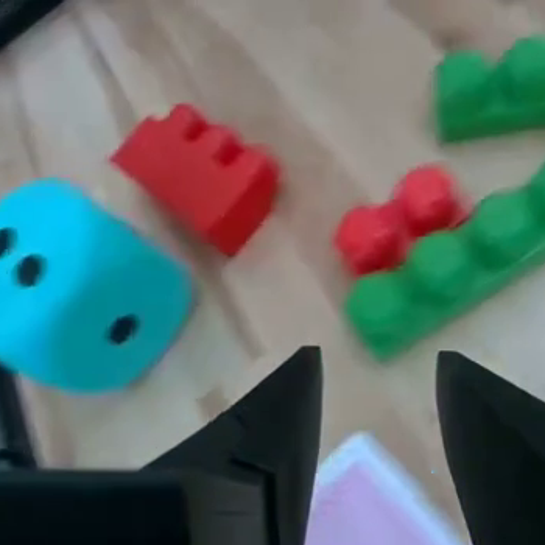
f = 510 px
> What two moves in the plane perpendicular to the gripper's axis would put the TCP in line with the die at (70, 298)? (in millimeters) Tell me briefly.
Move the gripper 121 mm left and 24 mm down.
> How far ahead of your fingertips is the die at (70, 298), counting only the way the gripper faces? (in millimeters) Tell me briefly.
Still 99 mm.
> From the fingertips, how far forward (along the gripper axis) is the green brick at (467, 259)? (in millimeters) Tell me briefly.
Roughly 105 mm ahead of the tips.
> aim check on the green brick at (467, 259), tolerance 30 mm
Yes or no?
no
